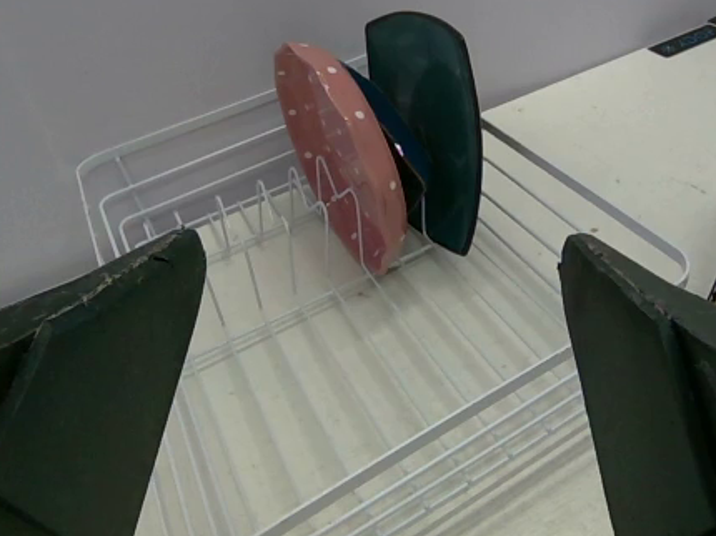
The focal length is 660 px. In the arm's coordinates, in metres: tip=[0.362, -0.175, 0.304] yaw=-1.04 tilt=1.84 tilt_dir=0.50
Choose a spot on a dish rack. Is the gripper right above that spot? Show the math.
Dish rack: pixel (350, 400)
Where the gripper would land: below the image
Gap right in the image ≈ -0.063 m
Gap up in the image ≈ 0.170 m
Image right, in the arm's axes = (cos(yaw), sin(yaw)) = (cos(-1.04), sin(-1.04)) = (0.506, -0.862)
Image up, in the arm's axes = (-sin(yaw), cos(yaw)) = (0.862, 0.506)
Move = gap right × image right + gap up × image up = -0.063 × (0.506, -0.862) + 0.170 × (0.862, 0.506) = (0.115, 0.140) m
Goal = tip + move = (0.362, -0.175) + (0.115, 0.140) = (0.477, -0.035) m
Length of the move = √(0.115² + 0.140²) = 0.181 m
Lined up (within 0.02 m)? 0.181 ≥ 0.02, so no
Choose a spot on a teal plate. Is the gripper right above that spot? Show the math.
Teal plate: pixel (417, 52)
Where the gripper would land: below the image
Gap right in the image ≈ 0.002 m
Gap up in the image ≈ 0.356 m
Image right, in the arm's axes = (cos(yaw), sin(yaw)) = (cos(-1.04), sin(-1.04)) = (0.506, -0.862)
Image up, in the arm's axes = (-sin(yaw), cos(yaw)) = (0.862, 0.506)
Move = gap right × image right + gap up × image up = 0.002 × (0.506, -0.862) + 0.356 × (0.862, 0.506) = (0.308, 0.178) m
Goal = tip + move = (0.362, -0.175) + (0.308, 0.178) = (0.670, 0.003) m
Length of the move = √(0.308² + 0.178²) = 0.356 m
Lined up (within 0.02 m)? 0.356 ≥ 0.02, so no
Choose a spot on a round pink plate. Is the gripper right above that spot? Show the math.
Round pink plate: pixel (338, 142)
Where the gripper would land: below the image
Gap right in the image ≈ -0.057 m
Gap up in the image ≈ 0.284 m
Image right, in the arm's axes = (cos(yaw), sin(yaw)) = (cos(-1.04), sin(-1.04)) = (0.506, -0.862)
Image up, in the arm's axes = (-sin(yaw), cos(yaw)) = (0.862, 0.506)
Move = gap right × image right + gap up × image up = -0.057 × (0.506, -0.862) + 0.284 × (0.862, 0.506) = (0.216, 0.193) m
Goal = tip + move = (0.362, -0.175) + (0.216, 0.193) = (0.578, 0.018) m
Length of the move = √(0.216² + 0.193²) = 0.290 m
Lined up (within 0.02 m)? 0.290 ≥ 0.02, so no
